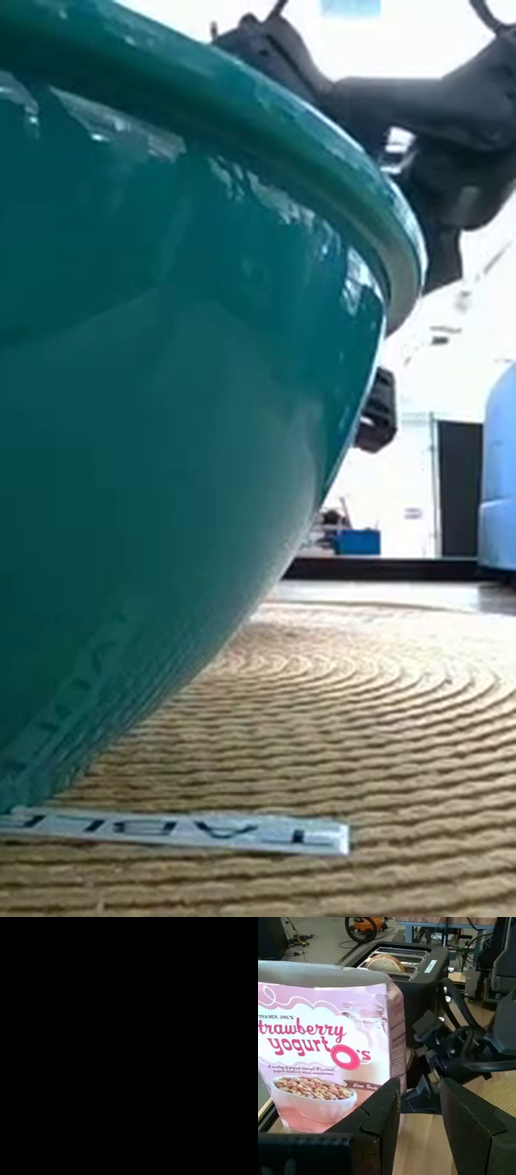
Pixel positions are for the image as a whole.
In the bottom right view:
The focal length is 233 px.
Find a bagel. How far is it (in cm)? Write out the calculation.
Position in the image: (385, 961)
Endpoints: (365, 963), (401, 963)
Size in the image = 401 − 365 = 36 px
Physical size ≈ 8.6 cm
Depth = focal length × physical size ÷ size in the image = 233 × 8.6 ÷ 36 = 55.7 cm
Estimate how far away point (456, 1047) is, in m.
0.284
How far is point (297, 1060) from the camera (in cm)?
30.0
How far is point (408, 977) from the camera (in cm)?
50.0
